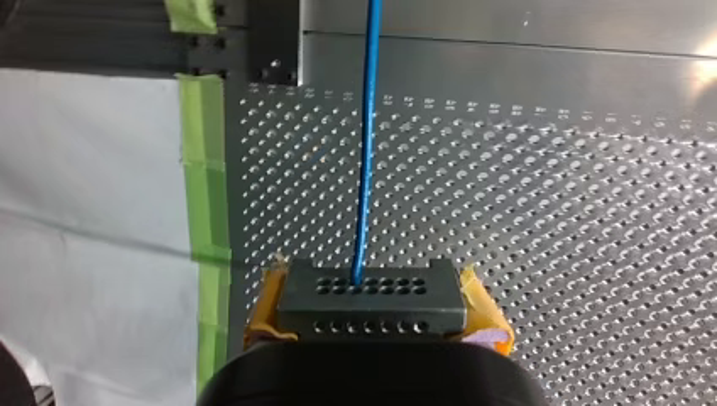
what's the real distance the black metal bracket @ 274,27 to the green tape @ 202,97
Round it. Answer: 0.11 m
